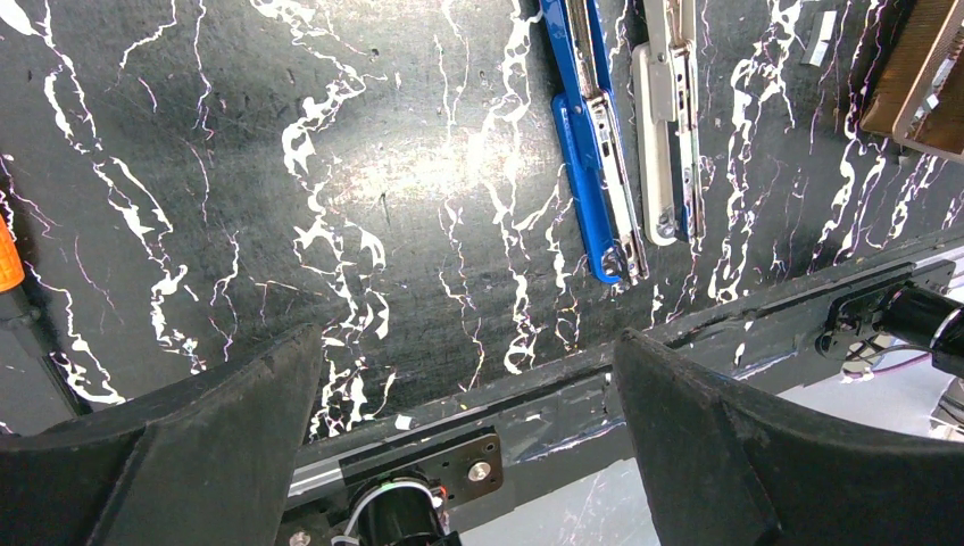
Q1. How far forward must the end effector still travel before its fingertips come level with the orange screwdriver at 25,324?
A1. 55 mm

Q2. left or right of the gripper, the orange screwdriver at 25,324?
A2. Left

